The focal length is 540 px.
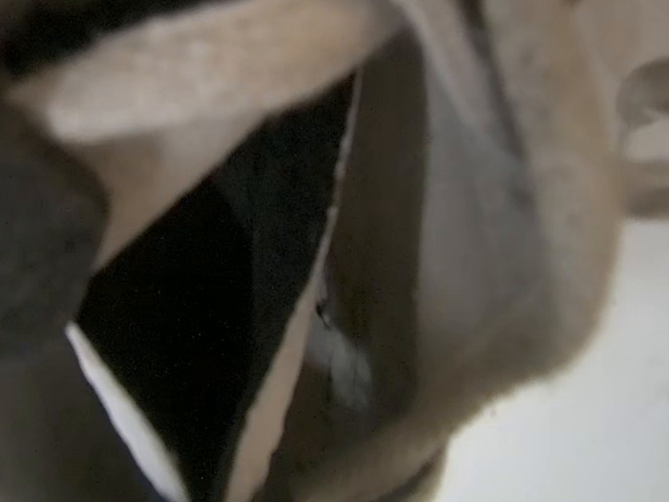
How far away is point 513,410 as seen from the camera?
189 mm

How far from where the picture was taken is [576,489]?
206 mm

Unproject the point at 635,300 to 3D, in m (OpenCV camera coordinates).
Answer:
(0.078, 0.010, 0.174)

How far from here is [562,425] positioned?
19.3 cm

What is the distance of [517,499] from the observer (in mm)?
206

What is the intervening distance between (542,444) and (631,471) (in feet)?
0.09

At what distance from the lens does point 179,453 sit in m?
0.09

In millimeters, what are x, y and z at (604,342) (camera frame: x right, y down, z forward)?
(72, 22, 179)

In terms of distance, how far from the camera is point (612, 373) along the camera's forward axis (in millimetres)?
185

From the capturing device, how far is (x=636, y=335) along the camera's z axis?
7.06 inches

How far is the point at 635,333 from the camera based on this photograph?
0.18 meters

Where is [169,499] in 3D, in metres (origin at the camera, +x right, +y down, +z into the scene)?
(-0.024, 0.033, 0.080)

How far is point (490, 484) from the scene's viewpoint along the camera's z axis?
20.3 cm
